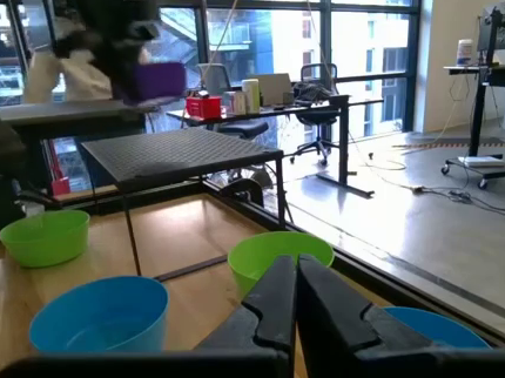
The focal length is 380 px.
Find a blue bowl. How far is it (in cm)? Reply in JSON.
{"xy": [105, 317], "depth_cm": 39.5}
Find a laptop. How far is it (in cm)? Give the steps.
Pixel: (274, 81)
Edges: (261, 90), (291, 88)
Size in the image = sqrt((291 - 261)**2 + (90 - 88)**2) = 30 px
True size ~ 21.8 cm
Distance = focal length * true size / size in the image = 380 * 21.8 / 30 = 276.1 cm
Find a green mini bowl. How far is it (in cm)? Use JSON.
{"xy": [49, 245], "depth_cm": 52.0}
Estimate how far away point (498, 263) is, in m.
2.200
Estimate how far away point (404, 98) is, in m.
5.179
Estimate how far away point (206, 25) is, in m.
3.515
